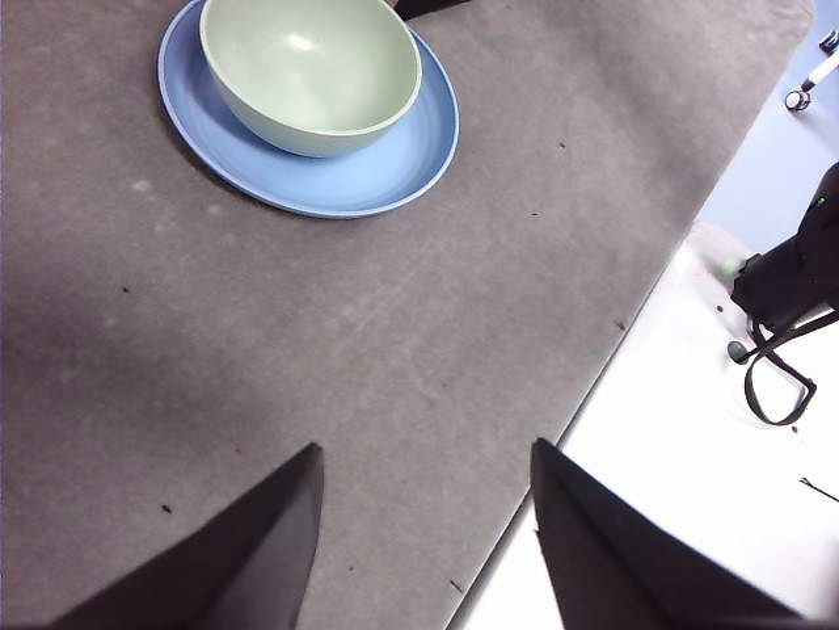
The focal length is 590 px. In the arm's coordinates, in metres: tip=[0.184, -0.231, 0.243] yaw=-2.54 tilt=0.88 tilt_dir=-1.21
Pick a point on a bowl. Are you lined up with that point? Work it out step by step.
Bowl: at (319, 75)
Going straight down, the gripper lands at: (315, 567)
Gap right in the picture ≈ -0.028 m
Gap up in the picture ≈ 0.331 m
Picture right, in the arm's axes = (cos(yaw), sin(yaw)) = (cos(-2.54), sin(-2.54)) = (-0.824, -0.566)
Picture up, in the arm's axes = (-sin(yaw), cos(yaw)) = (0.566, -0.824)
Move = gap right × picture right + gap up × picture up = -0.028 × (-0.824, -0.566) + 0.331 × (0.566, -0.824) = (0.210, -0.257) m
Target = tip + move = (0.184, -0.231) + (0.210, -0.257) = (0.394, -0.488) m
Distance to move = √(0.210² + (-0.257)²) = 0.332 m
Lined up (within 0.02 m)? 0.332 ≥ 0.02, so no
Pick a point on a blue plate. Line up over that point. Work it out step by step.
Blue plate: at (365, 183)
Going straight down, the gripper lands at: (315, 567)
Gap right in the picture ≈ 0.011 m
Gap up in the picture ≈ 0.244 m
Picture right, in the arm's axes = (cos(yaw), sin(yaw)) = (cos(-2.54), sin(-2.54)) = (-0.824, -0.566)
Picture up, in the arm's axes = (-sin(yaw), cos(yaw)) = (0.566, -0.824)
Move = gap right × picture right + gap up × picture up = 0.011 × (-0.824, -0.566) + 0.244 × (0.566, -0.824) = (0.129, -0.207) m
Target = tip + move = (0.184, -0.231) + (0.129, -0.207) = (0.313, -0.438) m
Distance to move = √(0.129² + (-0.207)²) = 0.244 m
Lined up already (within 0.02 m)? 0.244 ≥ 0.02, so no
